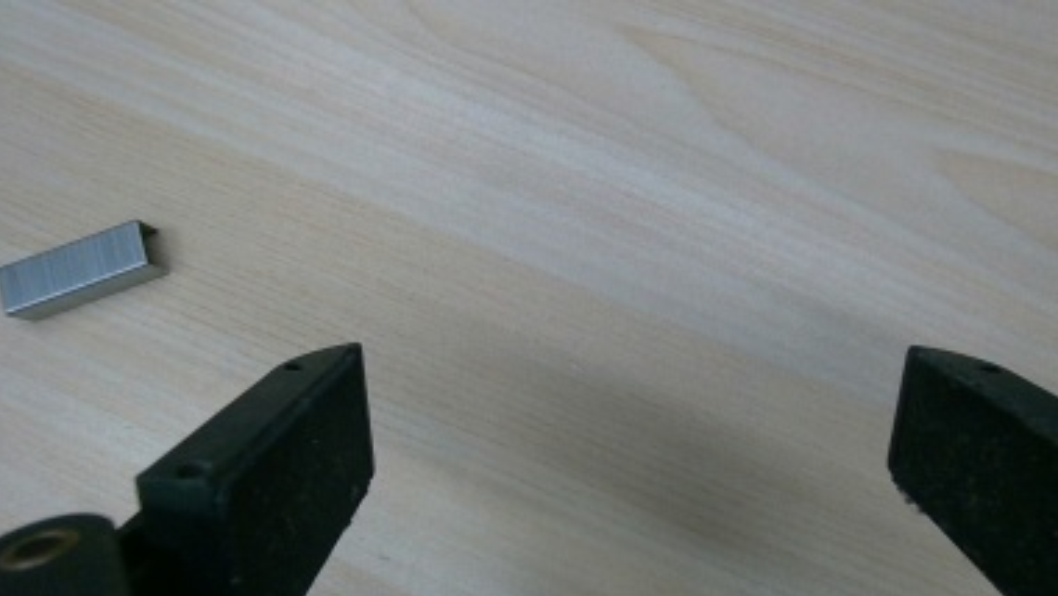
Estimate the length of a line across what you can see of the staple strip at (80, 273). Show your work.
True size ≈ 1.4 cm
Edge pixels: (70, 244), (89, 299)
Apparent size = sqrt((89 - 70)^2 + (299 - 244)^2) = 58 px
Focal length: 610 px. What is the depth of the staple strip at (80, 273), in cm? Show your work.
Distance from the camera = focal length * true size / apparent size = 610 * 1.4 / 58 = 14.7 cm
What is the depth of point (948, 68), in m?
0.158
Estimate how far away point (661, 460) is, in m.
0.141
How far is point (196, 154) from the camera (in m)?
0.158
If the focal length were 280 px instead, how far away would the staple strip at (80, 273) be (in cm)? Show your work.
Distance from the camera = focal length * true size / apparent size = 280 * 1.4 / 58 = 6.8 cm
